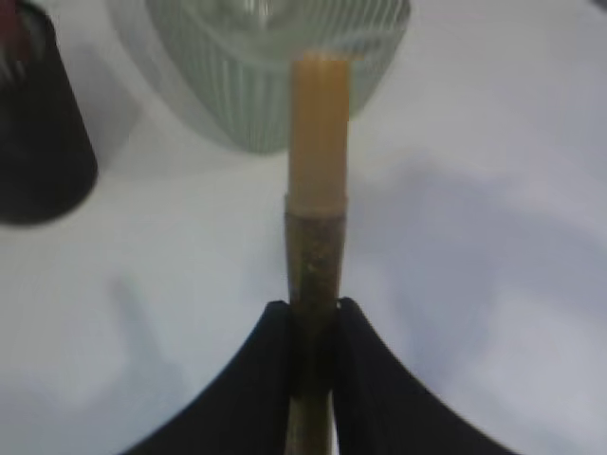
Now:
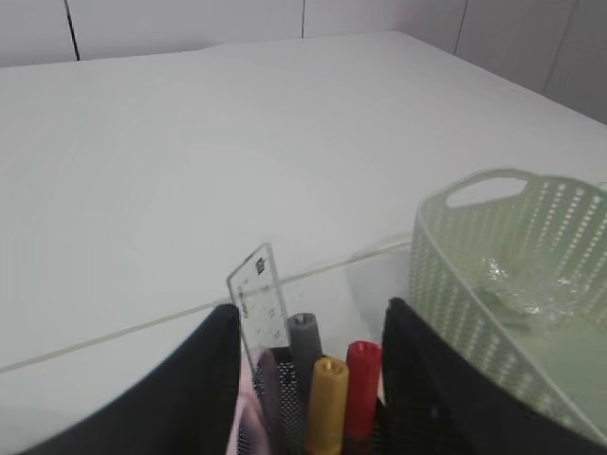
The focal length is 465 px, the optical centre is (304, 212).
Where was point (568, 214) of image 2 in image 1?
out of view
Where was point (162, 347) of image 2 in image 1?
out of view
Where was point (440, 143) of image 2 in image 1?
out of view
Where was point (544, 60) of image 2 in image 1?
out of view
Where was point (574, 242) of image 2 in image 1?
out of view
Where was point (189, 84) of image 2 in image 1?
out of view
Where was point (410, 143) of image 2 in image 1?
out of view
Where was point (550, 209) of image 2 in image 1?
out of view
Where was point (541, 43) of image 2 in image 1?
out of view
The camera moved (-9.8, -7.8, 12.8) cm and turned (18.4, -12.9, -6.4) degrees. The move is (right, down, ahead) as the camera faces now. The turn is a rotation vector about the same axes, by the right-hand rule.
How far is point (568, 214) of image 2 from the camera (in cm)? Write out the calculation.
Same point in image 1: out of view, so can't triangulate
Depth ≈ 34.3 cm
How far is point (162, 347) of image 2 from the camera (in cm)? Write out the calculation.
Same point in image 1: out of view, so can't triangulate
Depth ≈ 31.8 cm
